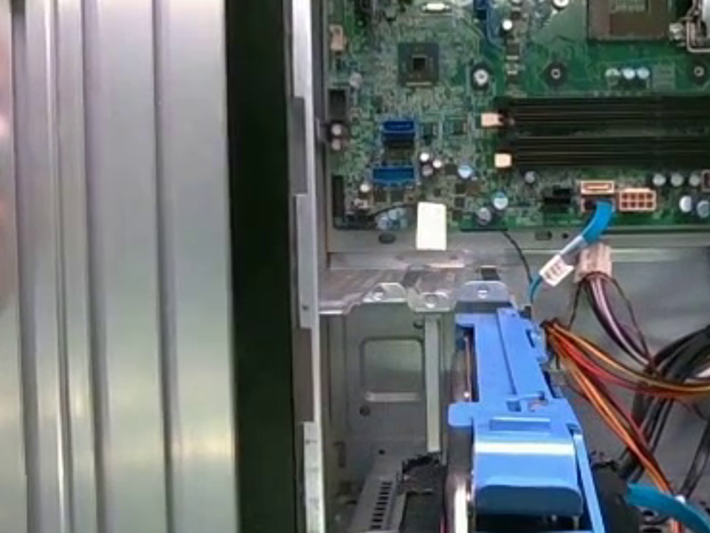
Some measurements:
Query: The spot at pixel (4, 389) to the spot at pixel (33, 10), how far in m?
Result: ~0.213 m.
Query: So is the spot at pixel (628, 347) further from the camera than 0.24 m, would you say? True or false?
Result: True.
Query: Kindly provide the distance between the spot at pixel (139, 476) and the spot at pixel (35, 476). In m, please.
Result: ~0.060 m.
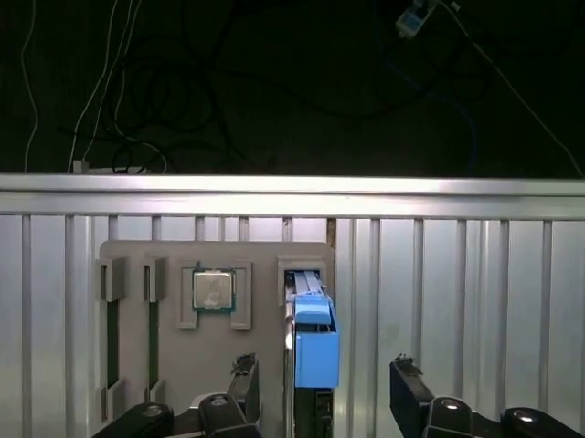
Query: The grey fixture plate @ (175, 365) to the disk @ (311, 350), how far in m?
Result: ~0.200 m.
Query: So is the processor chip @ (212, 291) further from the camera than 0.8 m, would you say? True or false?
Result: False.
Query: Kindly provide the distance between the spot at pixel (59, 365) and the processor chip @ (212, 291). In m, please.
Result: ~0.164 m.
